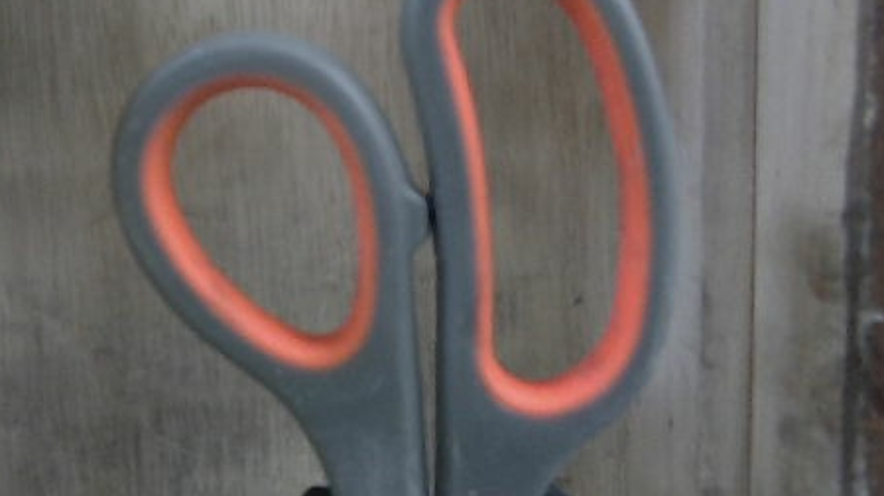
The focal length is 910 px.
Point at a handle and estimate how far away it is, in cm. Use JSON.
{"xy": [508, 434], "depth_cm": 13.2}
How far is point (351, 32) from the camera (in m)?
0.19
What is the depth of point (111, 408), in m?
0.20
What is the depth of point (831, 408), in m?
0.14
